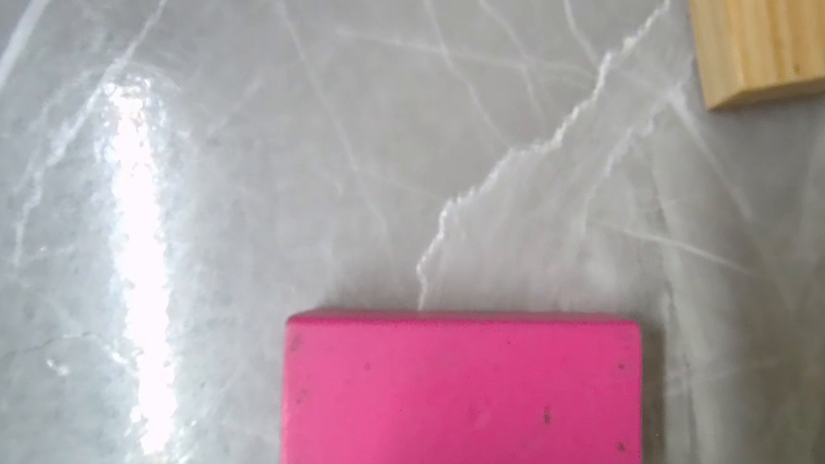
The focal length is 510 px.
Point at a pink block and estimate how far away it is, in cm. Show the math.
Pixel: (455, 408)
Endpoints: (283, 407), (640, 407)
Span in the image = 640 - 283 = 357 px
True span ~ 5.9 cm
Distance = focal length * true span / span in the image = 510 * 5.9 / 357 = 8.4 cm
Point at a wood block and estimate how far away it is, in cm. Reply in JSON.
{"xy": [789, 22], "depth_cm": 9.1}
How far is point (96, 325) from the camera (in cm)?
9.8
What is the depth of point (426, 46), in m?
0.102
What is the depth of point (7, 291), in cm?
9.8
